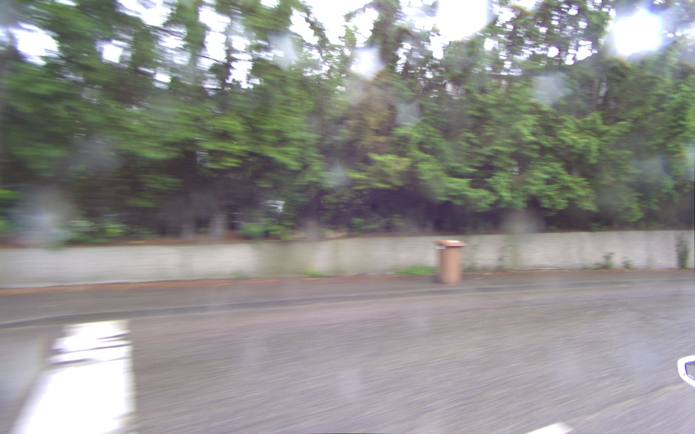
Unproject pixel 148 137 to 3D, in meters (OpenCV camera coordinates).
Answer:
(-3.41, -1.34, 6.03)

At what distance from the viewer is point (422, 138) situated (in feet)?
30.5

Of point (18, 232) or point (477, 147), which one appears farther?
point (477, 147)

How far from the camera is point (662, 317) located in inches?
235

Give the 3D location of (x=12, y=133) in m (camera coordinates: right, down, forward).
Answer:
(-6.75, -1.64, 7.12)

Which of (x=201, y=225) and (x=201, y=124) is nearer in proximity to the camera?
(x=201, y=124)

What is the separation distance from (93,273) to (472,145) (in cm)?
860

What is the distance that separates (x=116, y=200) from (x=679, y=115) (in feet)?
45.3

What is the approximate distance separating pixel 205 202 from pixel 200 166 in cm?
73

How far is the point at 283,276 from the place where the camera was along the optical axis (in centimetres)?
793

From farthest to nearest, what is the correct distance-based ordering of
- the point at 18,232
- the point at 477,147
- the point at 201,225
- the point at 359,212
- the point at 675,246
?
the point at 675,246, the point at 359,212, the point at 477,147, the point at 201,225, the point at 18,232

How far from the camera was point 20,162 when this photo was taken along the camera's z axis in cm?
673

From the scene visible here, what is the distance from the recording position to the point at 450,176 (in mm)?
9529

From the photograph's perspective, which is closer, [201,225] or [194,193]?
[194,193]

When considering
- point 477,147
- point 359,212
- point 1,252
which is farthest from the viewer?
point 359,212

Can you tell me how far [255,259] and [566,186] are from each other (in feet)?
28.9

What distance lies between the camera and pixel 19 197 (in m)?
7.16

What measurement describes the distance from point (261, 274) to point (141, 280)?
2245 mm

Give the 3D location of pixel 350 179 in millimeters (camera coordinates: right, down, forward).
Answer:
(0, -884, 8173)

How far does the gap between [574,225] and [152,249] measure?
1275 centimetres

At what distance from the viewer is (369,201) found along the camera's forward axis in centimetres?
956

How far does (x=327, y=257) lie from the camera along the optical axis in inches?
332

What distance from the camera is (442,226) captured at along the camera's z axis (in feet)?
34.5
